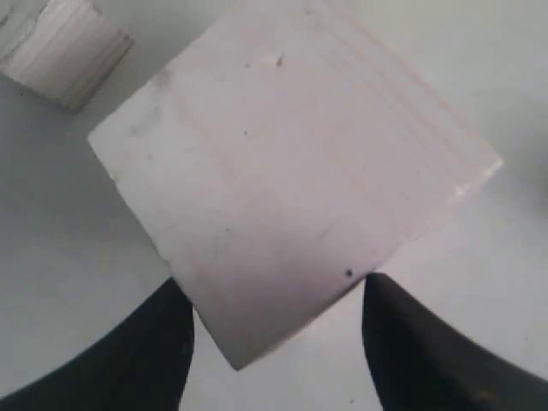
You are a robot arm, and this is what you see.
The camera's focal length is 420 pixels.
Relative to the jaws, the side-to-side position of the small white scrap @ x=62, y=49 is 10.2 centimeters left.
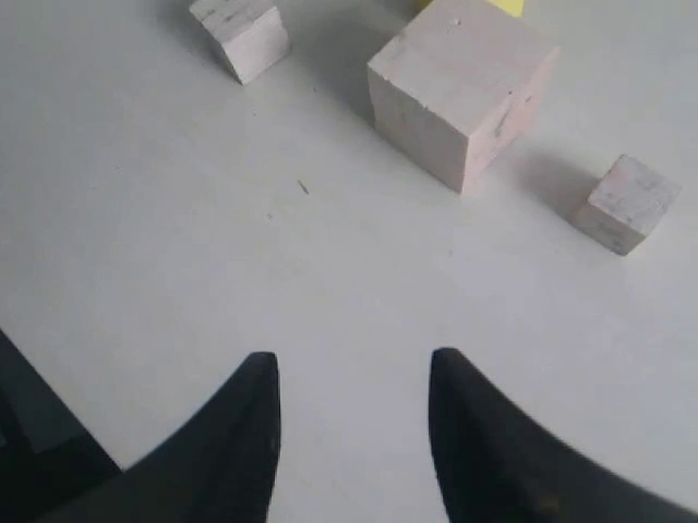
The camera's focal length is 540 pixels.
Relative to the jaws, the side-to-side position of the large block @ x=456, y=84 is 6.4 centimeters right.
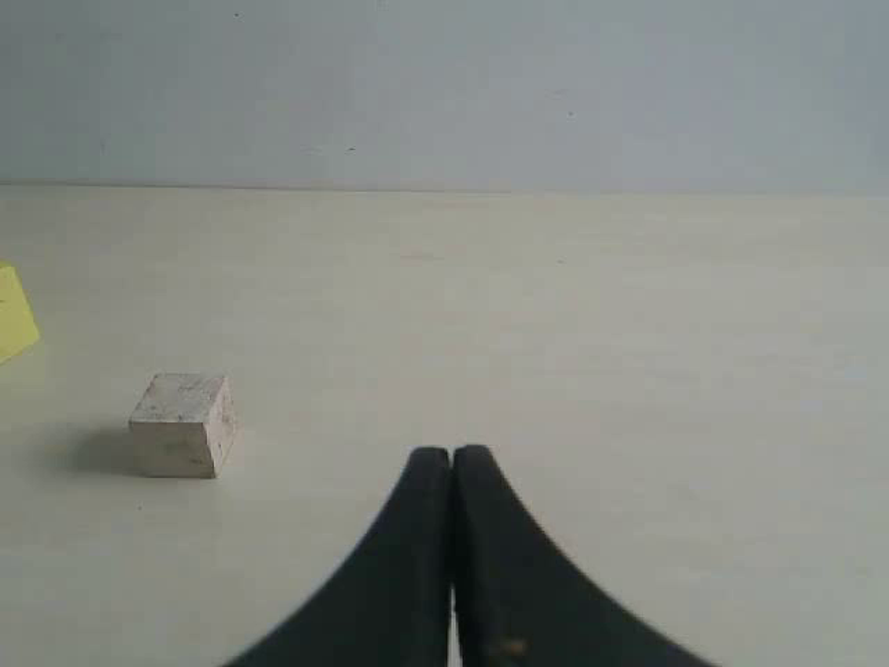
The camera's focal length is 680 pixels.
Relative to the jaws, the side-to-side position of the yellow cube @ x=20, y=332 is 27.5 centimeters left.
